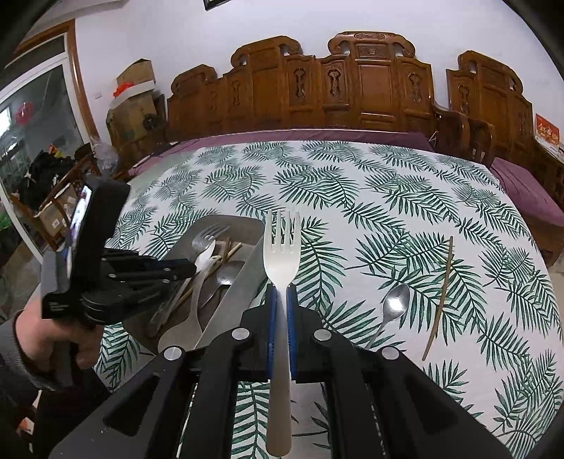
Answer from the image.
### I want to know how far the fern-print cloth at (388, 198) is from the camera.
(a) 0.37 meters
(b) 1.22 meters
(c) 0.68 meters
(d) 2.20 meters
(a)

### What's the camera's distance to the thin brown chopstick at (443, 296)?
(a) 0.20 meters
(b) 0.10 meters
(a)

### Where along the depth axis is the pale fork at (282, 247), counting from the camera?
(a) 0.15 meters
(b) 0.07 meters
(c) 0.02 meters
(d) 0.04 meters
(a)

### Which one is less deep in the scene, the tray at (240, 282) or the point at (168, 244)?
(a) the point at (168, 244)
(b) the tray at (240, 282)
(b)

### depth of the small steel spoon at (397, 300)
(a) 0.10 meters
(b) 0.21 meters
(b)

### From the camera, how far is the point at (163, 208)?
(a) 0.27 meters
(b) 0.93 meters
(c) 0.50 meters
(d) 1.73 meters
(c)

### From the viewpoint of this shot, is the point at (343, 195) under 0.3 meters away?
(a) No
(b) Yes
(a)

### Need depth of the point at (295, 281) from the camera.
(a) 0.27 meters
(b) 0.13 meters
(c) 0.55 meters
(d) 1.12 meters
(a)

